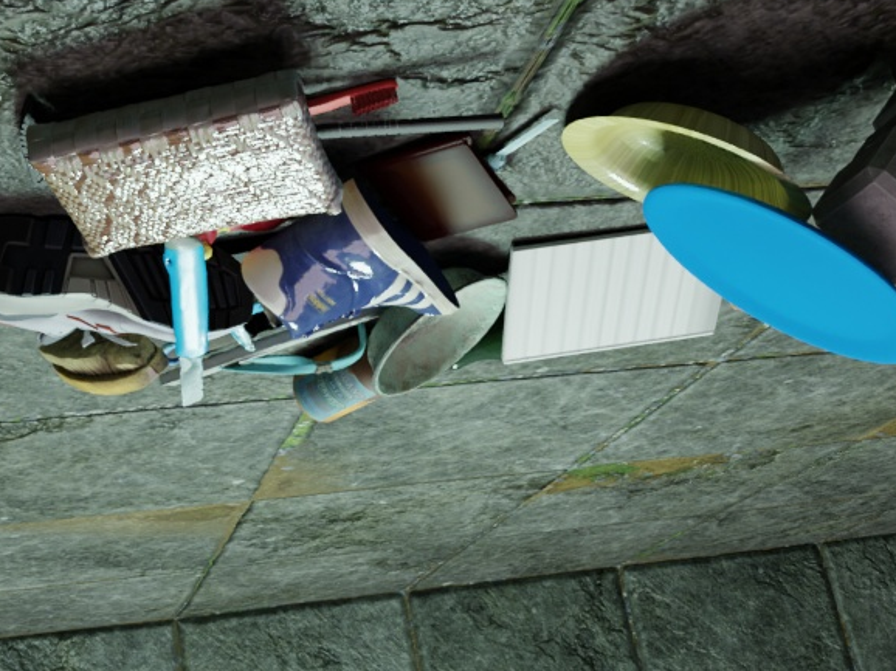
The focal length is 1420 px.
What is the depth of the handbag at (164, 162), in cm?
93.2
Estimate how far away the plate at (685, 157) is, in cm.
104.3
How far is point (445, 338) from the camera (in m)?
1.293
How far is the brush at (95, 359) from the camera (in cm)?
123.2
